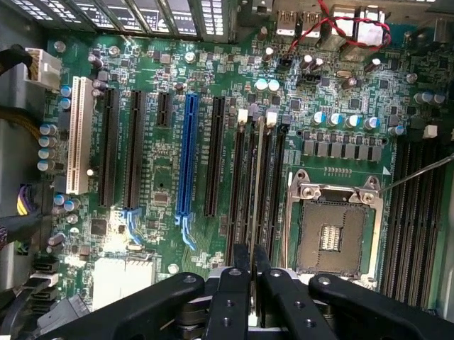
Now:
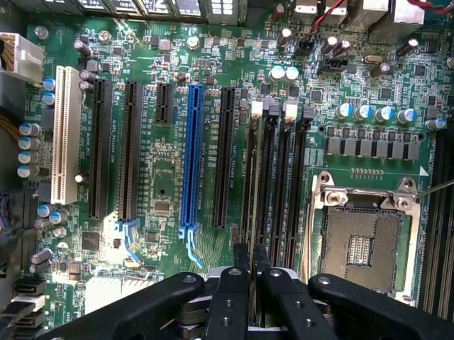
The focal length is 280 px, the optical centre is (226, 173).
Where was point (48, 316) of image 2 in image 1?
[61, 291]
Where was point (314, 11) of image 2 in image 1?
[292, 34]
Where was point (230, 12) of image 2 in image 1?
[221, 33]
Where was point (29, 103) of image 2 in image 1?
[47, 107]
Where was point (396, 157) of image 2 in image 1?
[363, 158]
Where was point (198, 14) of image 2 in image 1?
[195, 33]
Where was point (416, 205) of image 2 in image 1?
[379, 200]
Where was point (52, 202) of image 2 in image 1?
[67, 192]
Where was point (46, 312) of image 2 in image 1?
[59, 288]
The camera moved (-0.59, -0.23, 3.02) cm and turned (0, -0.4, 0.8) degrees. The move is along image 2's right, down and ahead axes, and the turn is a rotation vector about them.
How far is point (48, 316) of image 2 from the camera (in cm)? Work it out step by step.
Same point in image 1: (61, 291)
Lens distortion: small
Corrected for the turn = (61, 291) rotated by (0, 0.4, -0.8) degrees = (65, 293)
Parallax in y = 293 - 316 = -23 px
Pixels from centre = 293 - 173 = 120 px
Depth = (focal length × move down - pixels from centre × move ahead) / parallax = (280 × (-0.23) - 120 × 3.02) / (-23) = (-64.4 - 362.4) / (-23) = -426.8 / (-23) = 18.6 cm
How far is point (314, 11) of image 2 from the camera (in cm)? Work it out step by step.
Same point in image 1: (292, 34)
Lens distortion: small
Corrected for the turn = (292, 34) rotated by (0, 0.4, -0.8) degrees = (292, 33)
Parallax in x = 292 - 314 = -22 px
Pixels from centre = 292 - 226 = 66 px
Depth = (focal length × move right - pixels from centre × move ahead) / parallax = (280 × (-0.59) - 66 × 3.02) / (-22) = (-165.2 - 199.32) / (-22) = -364.52 / (-22) = 16.6 cm
